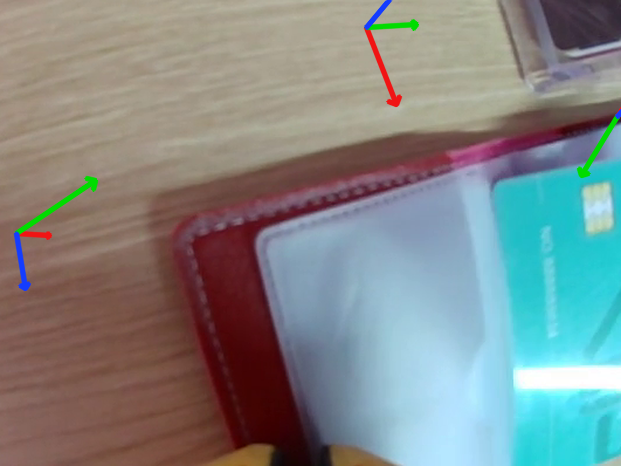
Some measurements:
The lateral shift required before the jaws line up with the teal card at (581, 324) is 3 inches to the right.
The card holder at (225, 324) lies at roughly 3 inches from the camera.
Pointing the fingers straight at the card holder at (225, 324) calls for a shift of 1 inch to the left and 1 inch up.
